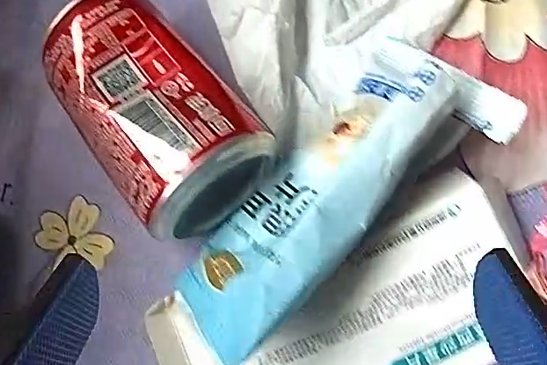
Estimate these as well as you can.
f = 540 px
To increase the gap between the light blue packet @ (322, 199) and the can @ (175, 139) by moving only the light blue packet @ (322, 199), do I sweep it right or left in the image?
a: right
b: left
a
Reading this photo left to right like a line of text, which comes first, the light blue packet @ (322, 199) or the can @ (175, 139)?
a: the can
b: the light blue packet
a
